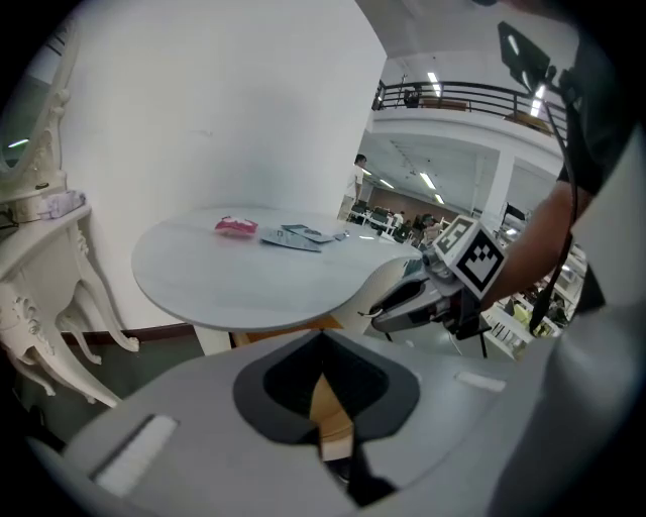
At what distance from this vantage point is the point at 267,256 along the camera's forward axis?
0.926 ft

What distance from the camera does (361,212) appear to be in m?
6.136

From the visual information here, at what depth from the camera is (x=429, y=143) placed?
2.233 meters

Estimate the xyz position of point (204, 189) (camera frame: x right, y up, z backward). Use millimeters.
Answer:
(-447, 262, -464)

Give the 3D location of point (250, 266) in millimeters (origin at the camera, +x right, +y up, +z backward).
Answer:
(-119, -12, -240)

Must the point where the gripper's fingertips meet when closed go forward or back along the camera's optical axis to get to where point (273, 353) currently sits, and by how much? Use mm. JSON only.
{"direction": "back", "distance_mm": 38}

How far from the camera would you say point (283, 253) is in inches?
12.29

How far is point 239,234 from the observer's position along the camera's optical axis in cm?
32.5

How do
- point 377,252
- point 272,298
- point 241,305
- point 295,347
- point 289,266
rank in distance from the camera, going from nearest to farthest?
1. point 295,347
2. point 241,305
3. point 272,298
4. point 289,266
5. point 377,252

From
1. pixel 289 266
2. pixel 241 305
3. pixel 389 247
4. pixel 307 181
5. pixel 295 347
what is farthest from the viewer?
pixel 307 181

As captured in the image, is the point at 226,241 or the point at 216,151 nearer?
the point at 226,241

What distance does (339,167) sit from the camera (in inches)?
31.79

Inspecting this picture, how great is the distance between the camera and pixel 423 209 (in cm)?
489.0

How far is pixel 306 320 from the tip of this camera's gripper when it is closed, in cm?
7.5

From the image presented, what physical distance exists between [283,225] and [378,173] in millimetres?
5546

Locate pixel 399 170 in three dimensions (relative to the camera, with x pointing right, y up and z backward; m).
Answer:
(2.385, 2.768, -4.092)

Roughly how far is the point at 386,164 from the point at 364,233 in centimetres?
461.6

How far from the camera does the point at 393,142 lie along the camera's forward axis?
2.845 m

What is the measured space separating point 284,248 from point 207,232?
18.3 centimetres

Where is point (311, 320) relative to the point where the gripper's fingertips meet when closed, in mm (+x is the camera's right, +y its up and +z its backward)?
(-22, -24, -72)

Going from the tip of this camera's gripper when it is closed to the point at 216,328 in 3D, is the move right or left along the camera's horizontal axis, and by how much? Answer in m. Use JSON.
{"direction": "left", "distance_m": 0.115}

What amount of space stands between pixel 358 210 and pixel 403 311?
6.512 metres

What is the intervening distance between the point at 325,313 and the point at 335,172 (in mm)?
842

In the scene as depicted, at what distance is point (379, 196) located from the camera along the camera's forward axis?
5559mm

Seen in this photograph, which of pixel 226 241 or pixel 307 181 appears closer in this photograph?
pixel 226 241

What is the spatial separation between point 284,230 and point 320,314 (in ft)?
1.028
